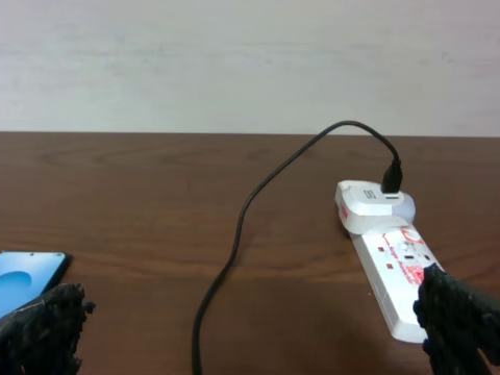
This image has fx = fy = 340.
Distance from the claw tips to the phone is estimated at thirty centimetres.
